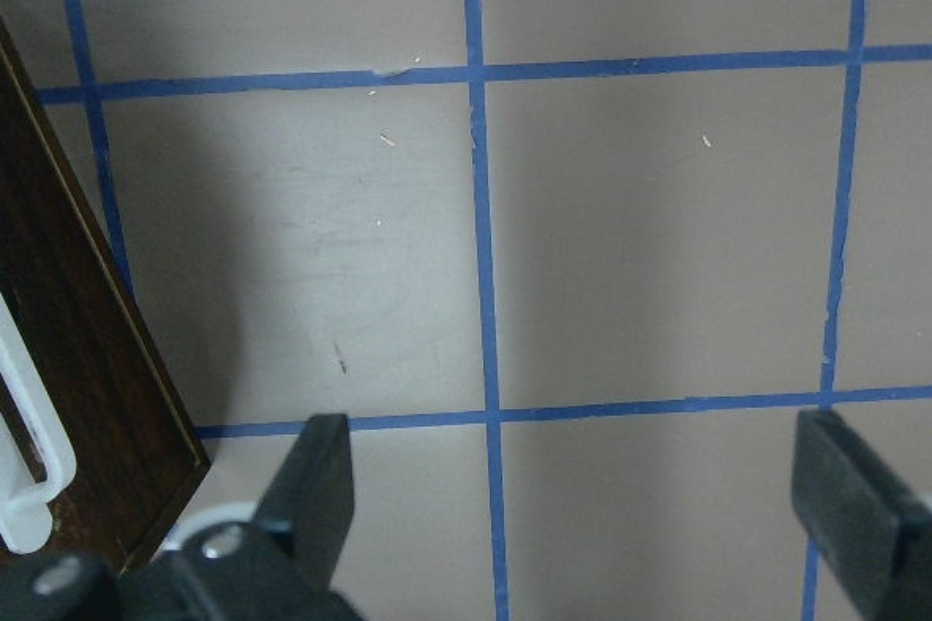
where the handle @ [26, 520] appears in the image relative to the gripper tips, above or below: below
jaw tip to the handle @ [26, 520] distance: 12 inches
